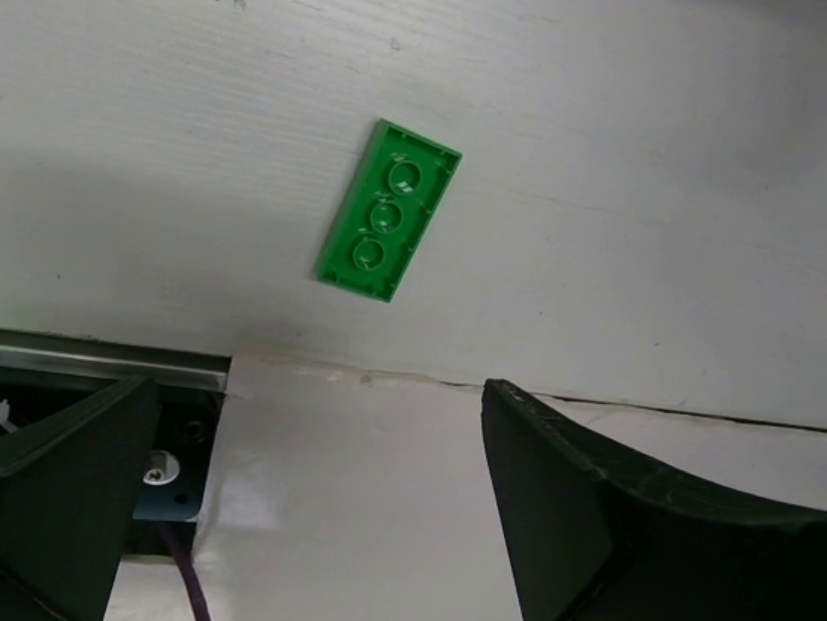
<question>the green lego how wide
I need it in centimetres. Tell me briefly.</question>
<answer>Probably around 3.4 centimeters.</answer>
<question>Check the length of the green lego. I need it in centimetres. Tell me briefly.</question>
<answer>Around 6.3 centimeters long.</answer>
